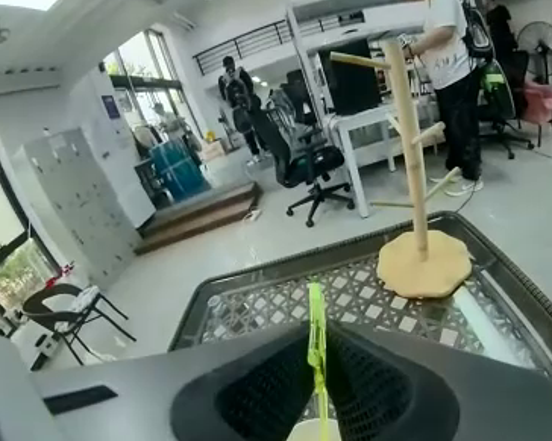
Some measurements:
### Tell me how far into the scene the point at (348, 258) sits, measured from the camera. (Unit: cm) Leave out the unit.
46.4

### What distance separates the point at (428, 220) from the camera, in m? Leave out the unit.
0.422

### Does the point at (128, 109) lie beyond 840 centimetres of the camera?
no

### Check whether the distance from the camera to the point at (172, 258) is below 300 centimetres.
yes

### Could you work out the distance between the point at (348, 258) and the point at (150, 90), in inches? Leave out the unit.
270.9

